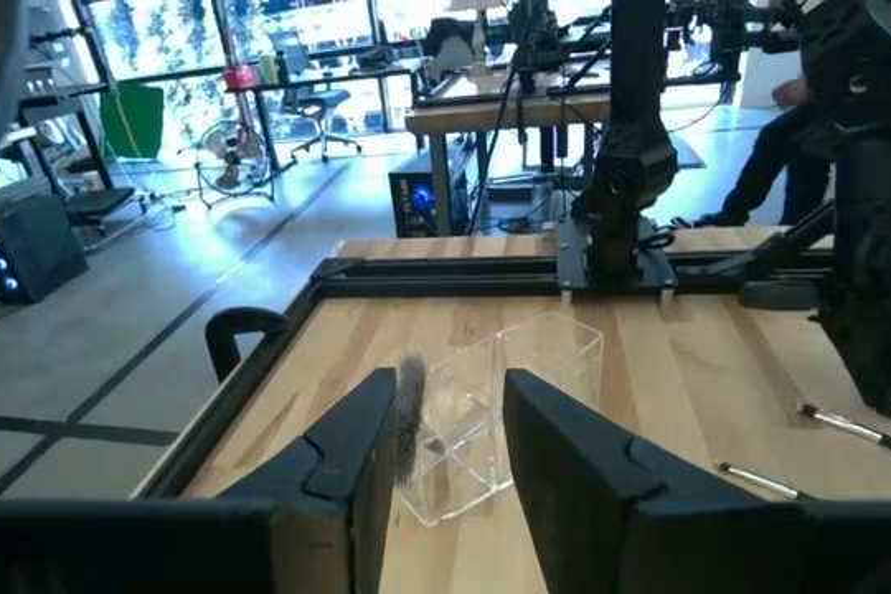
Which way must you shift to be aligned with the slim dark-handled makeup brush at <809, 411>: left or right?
That's right.

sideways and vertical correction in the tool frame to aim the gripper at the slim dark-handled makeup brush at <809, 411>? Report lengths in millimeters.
Shift 306 millimeters right and 167 millimeters down.

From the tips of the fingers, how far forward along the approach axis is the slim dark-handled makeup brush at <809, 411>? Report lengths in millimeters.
Approximately 265 millimeters.

